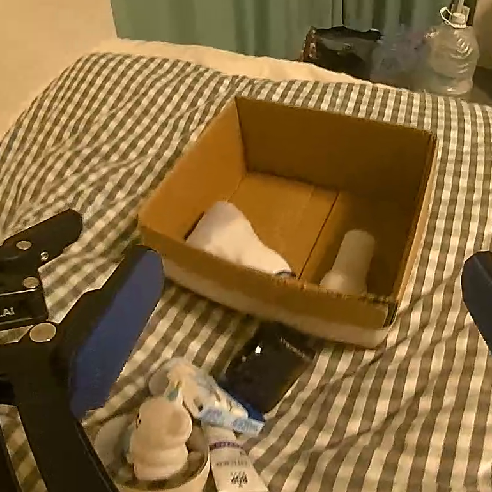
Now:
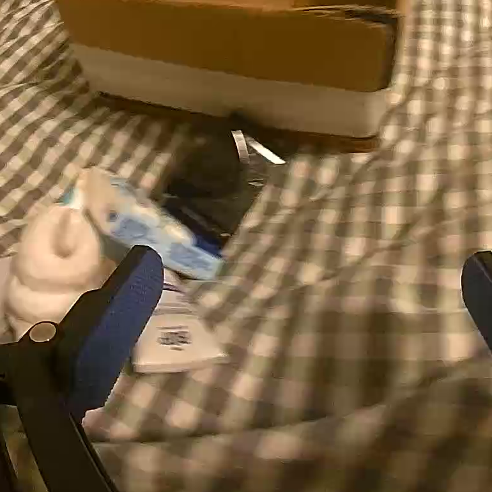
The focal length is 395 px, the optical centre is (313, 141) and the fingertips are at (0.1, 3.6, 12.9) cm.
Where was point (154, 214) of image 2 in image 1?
[225, 403]
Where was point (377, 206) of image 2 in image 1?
[372, 398]
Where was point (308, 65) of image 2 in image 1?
[332, 314]
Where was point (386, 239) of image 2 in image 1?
[375, 423]
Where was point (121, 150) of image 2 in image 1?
[189, 329]
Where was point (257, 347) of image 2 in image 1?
[284, 485]
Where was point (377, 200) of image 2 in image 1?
[373, 394]
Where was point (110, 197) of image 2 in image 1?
[197, 393]
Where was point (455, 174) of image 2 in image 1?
[430, 382]
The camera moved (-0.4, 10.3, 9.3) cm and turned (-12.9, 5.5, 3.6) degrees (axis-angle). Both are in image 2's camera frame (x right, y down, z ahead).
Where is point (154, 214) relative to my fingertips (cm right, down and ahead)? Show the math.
In image 1: (225, 403)
Lens distortion: too large to triangulate
Estimated depth ≈ 16.8 cm
Right of the camera ≈ -7.2 cm
Down from the camera ≈ 3.3 cm
From the fingertips = (right, down, depth) - fingertips = (-7.2, 3.3, 16.8) - (0.1, 3.6, 12.9) = (-7.3, -0.3, 3.9) cm
Between the fingers? no
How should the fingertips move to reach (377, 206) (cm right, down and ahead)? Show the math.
In image 1: (372, 398)
Lens distortion: too large to triangulate
Estimated depth ≈ 21.7 cm
Right of the camera = (x - centre x) · depth / focal length = (377 - 313) · 21.7 / 395 = 3.5 cm
Down from the camera = (y - centre y) · depth / focal length = (206 - 141) · 21.7 / 395 = 3.6 cm
From the fingertips = (right, down, depth) - fingertips = (3.5, 3.6, 21.7) - (0.1, 3.6, 12.9) = (3.4, 0.0, 8.8) cm
Between the fingers? no
